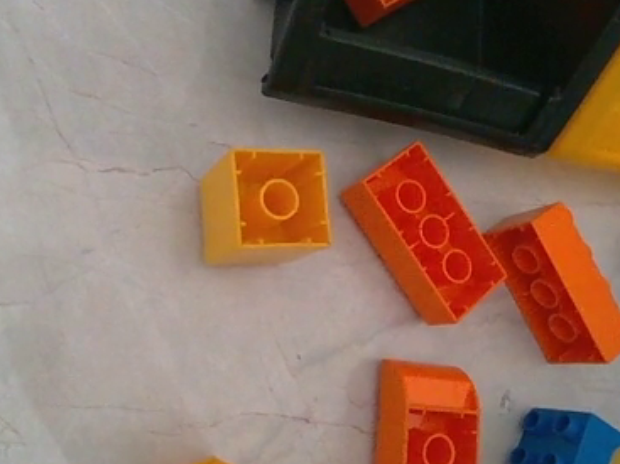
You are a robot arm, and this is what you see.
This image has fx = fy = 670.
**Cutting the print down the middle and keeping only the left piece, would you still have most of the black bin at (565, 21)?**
No

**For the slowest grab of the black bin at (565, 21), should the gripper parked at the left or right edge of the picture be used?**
Left

